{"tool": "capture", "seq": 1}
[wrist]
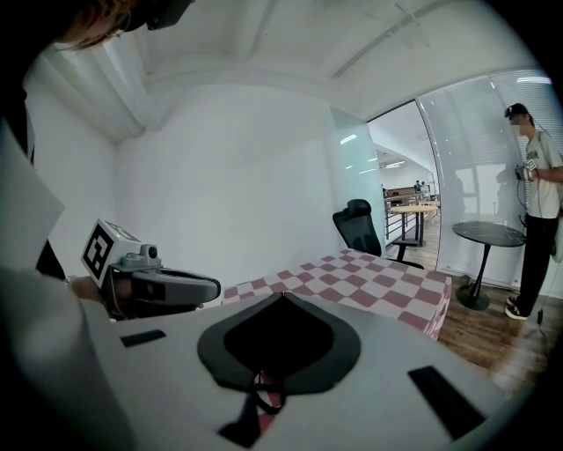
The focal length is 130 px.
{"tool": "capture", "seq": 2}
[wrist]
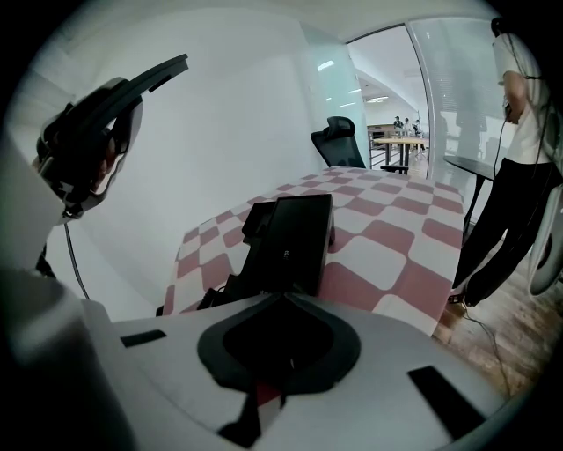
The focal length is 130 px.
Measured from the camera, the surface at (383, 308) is 113mm away.
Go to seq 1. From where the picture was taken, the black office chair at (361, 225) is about 1200mm away.
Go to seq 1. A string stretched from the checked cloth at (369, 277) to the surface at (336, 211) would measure 1146mm.
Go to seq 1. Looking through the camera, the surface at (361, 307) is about 337mm away.
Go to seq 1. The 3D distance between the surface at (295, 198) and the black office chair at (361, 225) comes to 713mm.
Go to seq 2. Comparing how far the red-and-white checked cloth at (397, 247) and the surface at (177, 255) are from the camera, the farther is the surface at (177, 255).
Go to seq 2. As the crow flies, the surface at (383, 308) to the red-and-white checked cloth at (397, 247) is 107mm.
